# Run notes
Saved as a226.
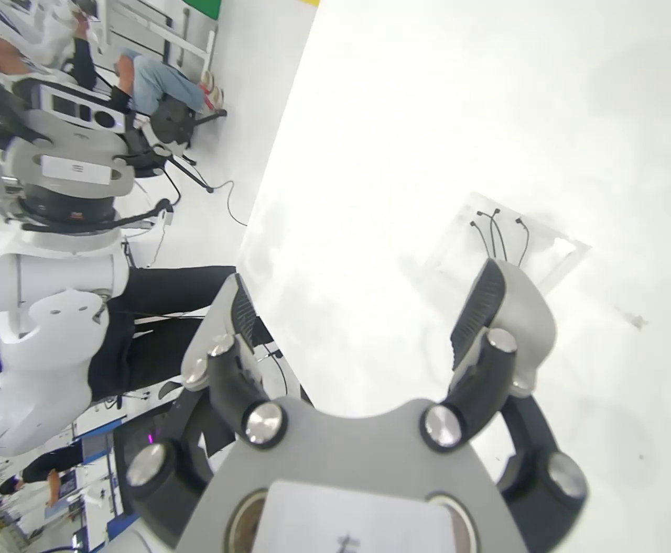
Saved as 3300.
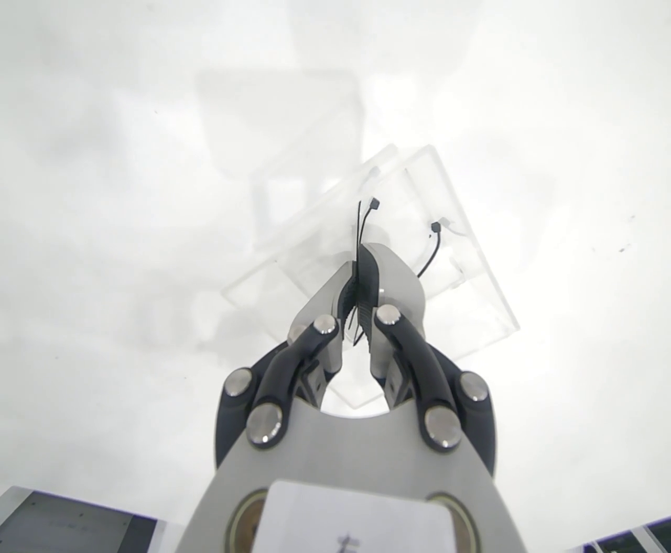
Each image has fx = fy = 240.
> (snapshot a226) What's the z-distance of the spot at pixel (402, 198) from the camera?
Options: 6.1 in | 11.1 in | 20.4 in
11.1 in
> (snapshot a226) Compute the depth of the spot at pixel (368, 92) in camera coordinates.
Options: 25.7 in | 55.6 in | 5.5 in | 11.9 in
11.9 in
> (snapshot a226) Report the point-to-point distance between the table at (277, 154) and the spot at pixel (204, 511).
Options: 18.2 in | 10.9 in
18.2 in
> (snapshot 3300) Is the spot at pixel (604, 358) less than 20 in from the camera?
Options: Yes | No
Yes
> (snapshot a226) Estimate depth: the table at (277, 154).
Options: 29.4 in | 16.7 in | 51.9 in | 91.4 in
16.7 in
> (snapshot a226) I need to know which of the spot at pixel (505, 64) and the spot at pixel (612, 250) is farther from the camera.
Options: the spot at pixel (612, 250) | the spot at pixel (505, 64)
the spot at pixel (505, 64)
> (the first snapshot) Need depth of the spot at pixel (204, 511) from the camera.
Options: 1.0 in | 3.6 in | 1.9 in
1.9 in
